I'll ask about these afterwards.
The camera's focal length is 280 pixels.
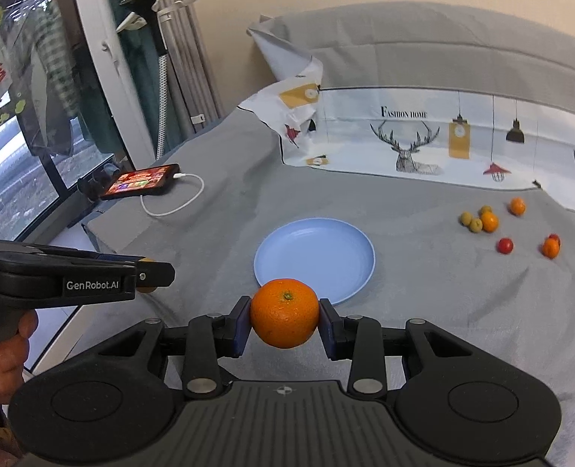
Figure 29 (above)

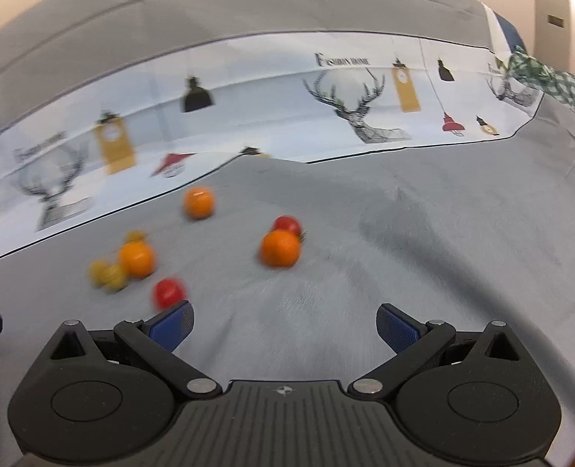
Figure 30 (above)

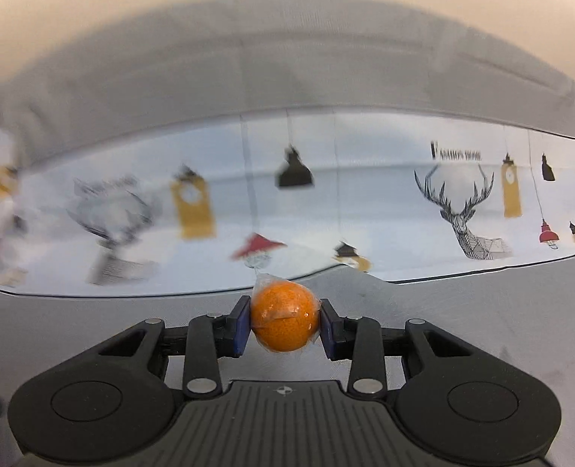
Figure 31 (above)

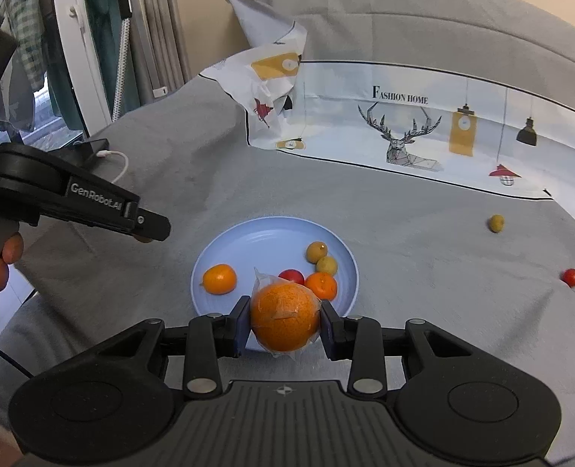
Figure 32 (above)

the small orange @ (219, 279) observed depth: 0.312 meters
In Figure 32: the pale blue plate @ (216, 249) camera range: 0.358 meters
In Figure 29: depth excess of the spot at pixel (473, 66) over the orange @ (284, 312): 0.368 meters
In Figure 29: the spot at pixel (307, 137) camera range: 0.773 meters
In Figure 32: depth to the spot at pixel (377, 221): 0.407 meters
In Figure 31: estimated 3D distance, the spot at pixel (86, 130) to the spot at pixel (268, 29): 0.343 meters
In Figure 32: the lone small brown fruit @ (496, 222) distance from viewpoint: 0.360 meters
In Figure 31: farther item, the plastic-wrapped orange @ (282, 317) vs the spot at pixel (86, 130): The spot at pixel (86, 130)
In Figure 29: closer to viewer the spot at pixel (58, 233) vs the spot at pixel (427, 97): The spot at pixel (427, 97)
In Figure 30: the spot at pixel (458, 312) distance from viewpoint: 0.200 meters
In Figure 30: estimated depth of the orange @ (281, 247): 0.253 meters
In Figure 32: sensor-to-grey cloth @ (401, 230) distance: 0.392 meters
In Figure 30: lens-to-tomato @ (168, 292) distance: 0.218 meters
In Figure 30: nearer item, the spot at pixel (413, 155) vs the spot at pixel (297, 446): The spot at pixel (297, 446)
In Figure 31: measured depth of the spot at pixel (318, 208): 0.437 meters
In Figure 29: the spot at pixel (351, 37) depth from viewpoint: 0.599 meters
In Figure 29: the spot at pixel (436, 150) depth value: 0.650 meters
